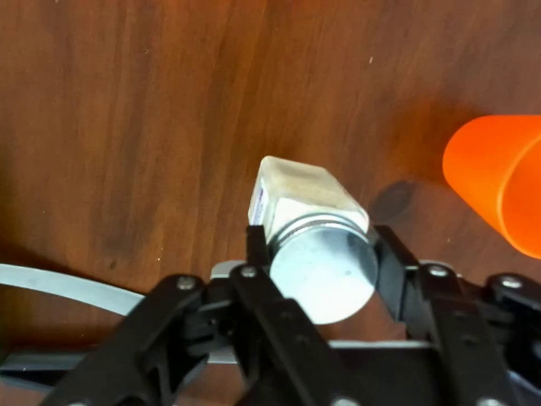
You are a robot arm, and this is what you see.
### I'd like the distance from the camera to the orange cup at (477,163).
The orange cup at (477,163) sits about 24.9 centimeters away.

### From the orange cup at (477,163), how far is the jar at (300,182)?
My estimate is 12.1 centimeters.

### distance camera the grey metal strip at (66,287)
It's about 29.9 centimeters away.

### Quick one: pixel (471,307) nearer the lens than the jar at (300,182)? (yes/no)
yes

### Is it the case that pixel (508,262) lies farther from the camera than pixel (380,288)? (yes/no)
yes

